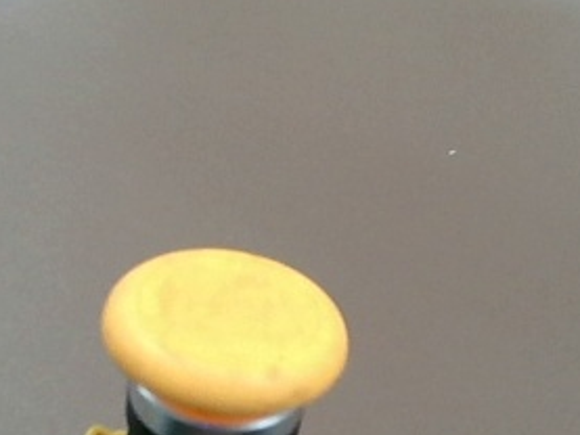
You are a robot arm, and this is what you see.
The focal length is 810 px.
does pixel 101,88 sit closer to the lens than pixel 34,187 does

no

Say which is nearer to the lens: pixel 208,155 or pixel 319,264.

pixel 319,264

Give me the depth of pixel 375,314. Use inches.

9.7

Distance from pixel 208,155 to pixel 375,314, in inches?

4.1

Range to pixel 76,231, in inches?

10.5

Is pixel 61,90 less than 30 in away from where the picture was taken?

yes

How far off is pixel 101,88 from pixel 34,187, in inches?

3.2

